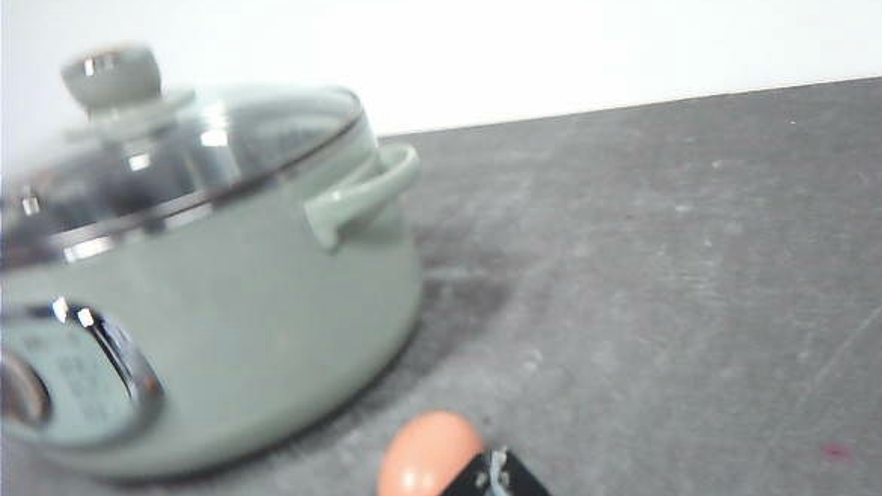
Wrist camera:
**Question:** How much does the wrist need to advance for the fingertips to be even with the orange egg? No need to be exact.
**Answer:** 13 centimetres

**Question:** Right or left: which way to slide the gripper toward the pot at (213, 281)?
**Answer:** left

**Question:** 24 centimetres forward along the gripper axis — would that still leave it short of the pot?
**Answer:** no

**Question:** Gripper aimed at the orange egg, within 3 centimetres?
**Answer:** no

